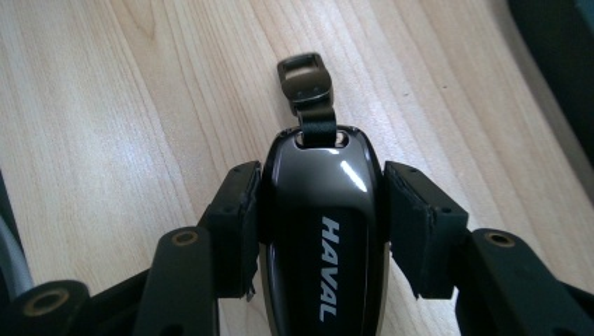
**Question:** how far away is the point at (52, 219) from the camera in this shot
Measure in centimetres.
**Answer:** 15 cm

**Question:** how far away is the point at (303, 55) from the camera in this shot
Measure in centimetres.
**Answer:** 14 cm

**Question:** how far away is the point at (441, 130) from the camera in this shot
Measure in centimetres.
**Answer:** 14 cm

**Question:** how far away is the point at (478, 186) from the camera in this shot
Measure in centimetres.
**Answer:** 14 cm

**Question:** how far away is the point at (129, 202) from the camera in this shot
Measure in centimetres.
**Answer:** 15 cm

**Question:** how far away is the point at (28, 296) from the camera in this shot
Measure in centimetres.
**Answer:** 5 cm

